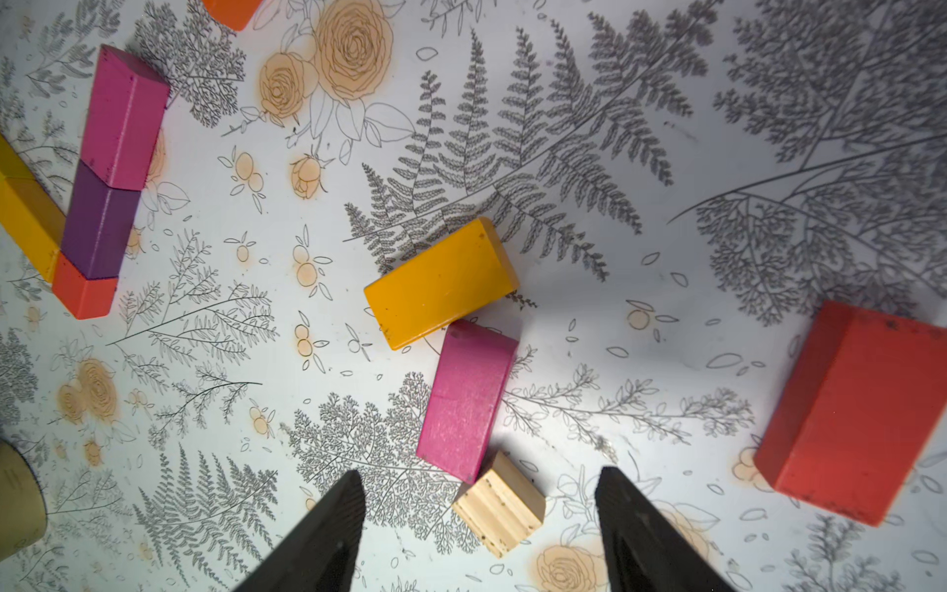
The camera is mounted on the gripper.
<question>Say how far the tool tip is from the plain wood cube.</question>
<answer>Around 2.2 inches.</answer>
